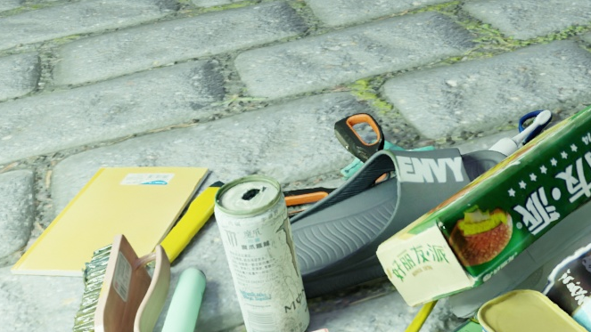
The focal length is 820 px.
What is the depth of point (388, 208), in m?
0.731
